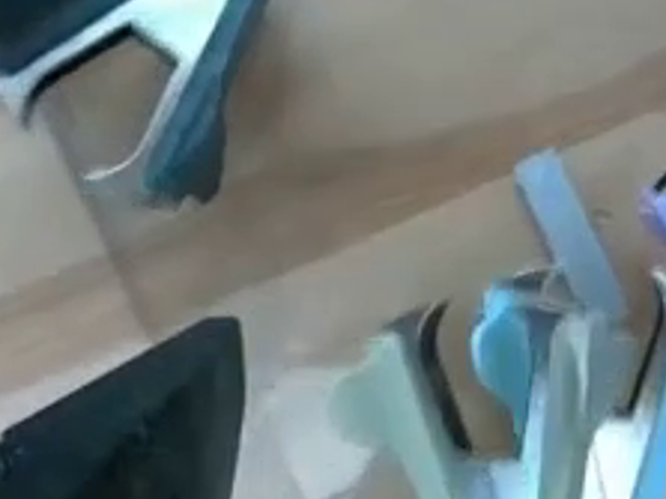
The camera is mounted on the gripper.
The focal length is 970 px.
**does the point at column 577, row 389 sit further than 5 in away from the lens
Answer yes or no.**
yes

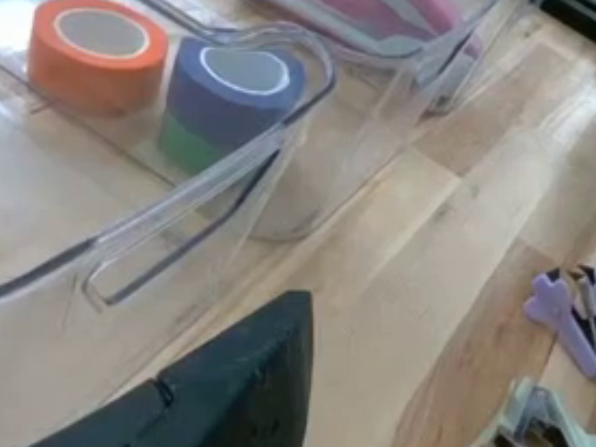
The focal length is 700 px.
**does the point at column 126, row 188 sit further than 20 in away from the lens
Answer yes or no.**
no

